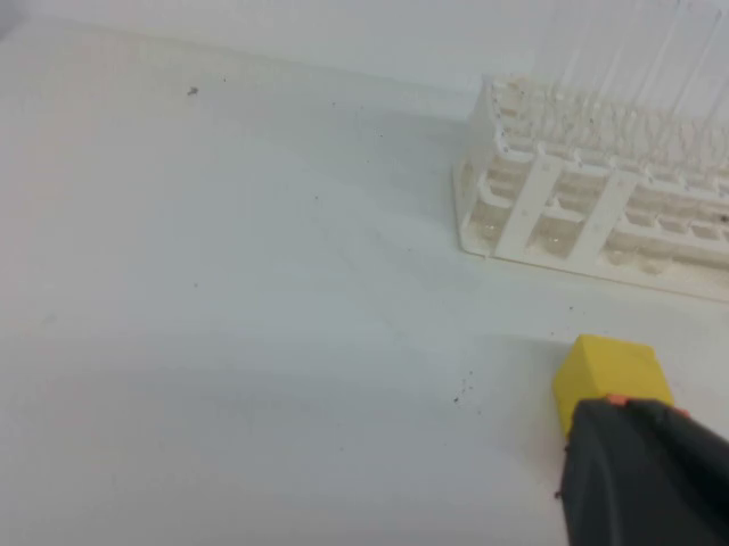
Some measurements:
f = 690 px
**Question:** Guess how far point (113, 478) is from the lens.
**Answer:** 25 cm

**Question:** I need the actual distance from point (666, 187) to point (138, 239), not the on-screen one.
**Answer:** 28 cm

**Question:** Please tell me the depth of point (100, 55) as seen from the camera.
**Answer:** 54 cm

